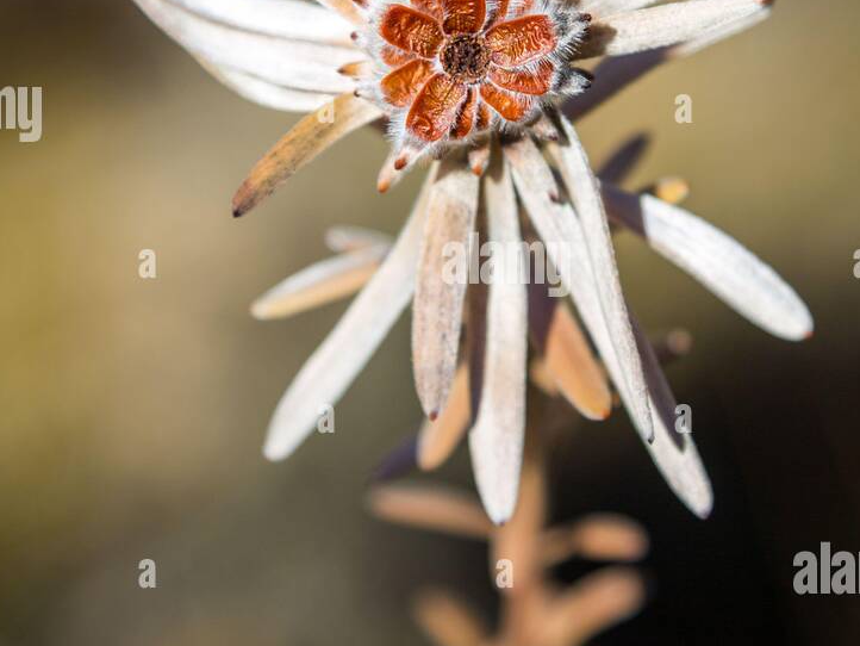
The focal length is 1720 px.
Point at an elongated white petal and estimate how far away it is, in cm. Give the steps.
Pixel: (593, 317)
Endpoints: (513, 146), (703, 513)
Apparent span = √((703 - 513)² + (513 - 146)²) = 413 px
Physical span ≈ 2.4 cm
Distance = focal length · physical span / apparent span = 1720 · 2.4 / 413 = 10.0 cm
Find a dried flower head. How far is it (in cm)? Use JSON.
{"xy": [492, 26], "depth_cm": 9.6}
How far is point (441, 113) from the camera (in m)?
0.10
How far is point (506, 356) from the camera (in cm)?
10.6
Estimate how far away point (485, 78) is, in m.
0.10
